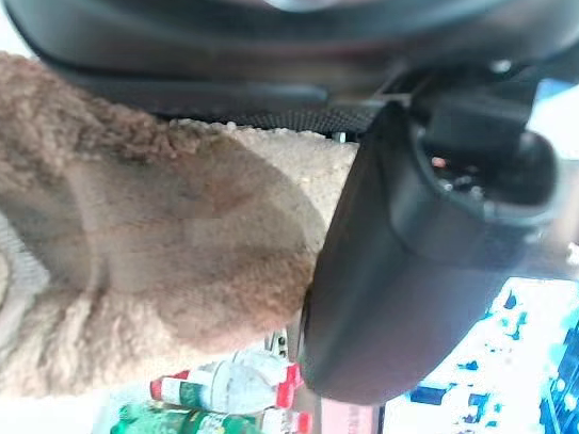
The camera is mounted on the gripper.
quick q: the surface at (380,174) under 0.03 m from the cam? Return a boolean.
=> false
Distance from camera: which is greater, the surface at (400,172) or the surface at (332,333)?
=> surface at (332,333)
What's the depth to the surface at (36,62)? (Unit: meters) Digits only.
=> 0.098
What's the 3D distance the surface at (332,333) to the surface at (327,98)? (Unit: meters) Digits only.
=> 0.059
Along the viewing direction, how far away is the surface at (26,201)? (Unit: meters) Digits only.
=> 0.101
For this image, determine the depth of the surface at (327,98). (Unit: meters) Digits only.
=> 0.061
Please determine how far apart the surface at (400,172) and the surface at (26,201) are. (Unit: meters) Digits only.
=> 0.110
